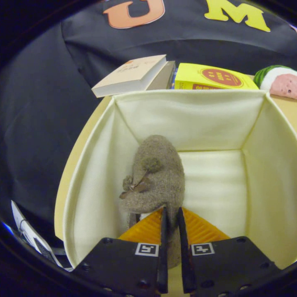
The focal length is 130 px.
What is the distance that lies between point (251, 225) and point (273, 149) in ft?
0.454

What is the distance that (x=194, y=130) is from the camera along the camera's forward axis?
7.06 inches

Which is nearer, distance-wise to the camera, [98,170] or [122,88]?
[98,170]

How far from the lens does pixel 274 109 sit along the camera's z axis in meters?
0.084

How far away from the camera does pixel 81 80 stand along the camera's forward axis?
64.8cm

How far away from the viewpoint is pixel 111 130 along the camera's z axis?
0.518 feet

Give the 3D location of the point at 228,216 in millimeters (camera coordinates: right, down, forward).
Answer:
(117, 124, 153)

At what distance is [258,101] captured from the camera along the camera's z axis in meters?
0.105

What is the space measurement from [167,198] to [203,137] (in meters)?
0.120

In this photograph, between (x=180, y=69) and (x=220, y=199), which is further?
(x=180, y=69)

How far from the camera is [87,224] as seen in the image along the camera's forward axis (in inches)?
3.80

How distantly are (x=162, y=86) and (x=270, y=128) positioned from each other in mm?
274

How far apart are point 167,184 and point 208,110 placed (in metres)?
0.110

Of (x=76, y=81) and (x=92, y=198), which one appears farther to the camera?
(x=76, y=81)

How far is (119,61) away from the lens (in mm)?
579

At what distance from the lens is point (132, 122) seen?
184 millimetres

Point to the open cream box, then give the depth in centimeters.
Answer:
(193, 111), 14.7 centimeters

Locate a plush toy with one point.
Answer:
(292, 84)

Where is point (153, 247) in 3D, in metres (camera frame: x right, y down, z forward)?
(-0.002, 0.070, 0.060)
